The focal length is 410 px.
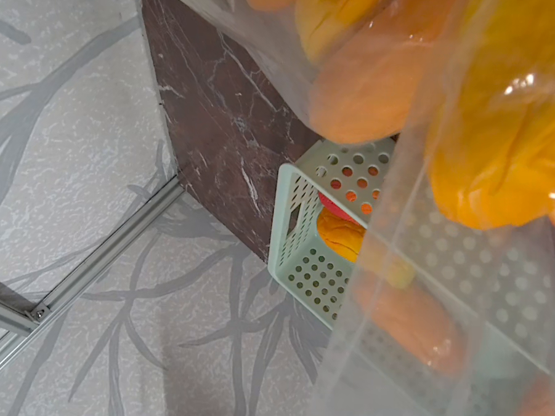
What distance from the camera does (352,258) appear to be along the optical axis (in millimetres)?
449

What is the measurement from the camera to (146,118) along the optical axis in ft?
2.328

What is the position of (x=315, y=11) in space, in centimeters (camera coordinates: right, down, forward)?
(2.3, -11.3, 27.2)

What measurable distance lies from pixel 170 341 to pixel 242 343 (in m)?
0.142

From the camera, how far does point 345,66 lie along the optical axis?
26.2cm

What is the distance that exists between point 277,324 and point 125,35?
0.553 meters

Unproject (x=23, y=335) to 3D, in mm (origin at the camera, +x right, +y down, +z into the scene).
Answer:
(-464, 217, 720)

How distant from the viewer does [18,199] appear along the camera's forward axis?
583 mm

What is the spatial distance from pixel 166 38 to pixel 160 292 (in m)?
0.490

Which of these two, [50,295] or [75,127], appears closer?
[75,127]

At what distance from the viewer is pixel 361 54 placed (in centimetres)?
24.7

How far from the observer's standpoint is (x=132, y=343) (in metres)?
0.789

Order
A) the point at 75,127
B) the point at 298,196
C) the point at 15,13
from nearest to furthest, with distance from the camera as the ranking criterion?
the point at 298,196, the point at 15,13, the point at 75,127

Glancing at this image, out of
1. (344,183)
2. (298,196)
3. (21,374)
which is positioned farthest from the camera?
(21,374)

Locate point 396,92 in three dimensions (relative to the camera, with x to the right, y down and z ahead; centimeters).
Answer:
(6.5, -5.8, 23.9)

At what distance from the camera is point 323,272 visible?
21.79 inches

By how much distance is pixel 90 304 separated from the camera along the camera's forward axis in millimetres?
807

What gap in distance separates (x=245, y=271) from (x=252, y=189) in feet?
0.944

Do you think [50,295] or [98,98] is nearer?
[98,98]

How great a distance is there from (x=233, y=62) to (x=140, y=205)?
500 mm

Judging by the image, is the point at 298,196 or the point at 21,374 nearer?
the point at 298,196

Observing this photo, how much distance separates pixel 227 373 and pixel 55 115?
51.9 cm

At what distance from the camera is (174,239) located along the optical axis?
88.2 cm
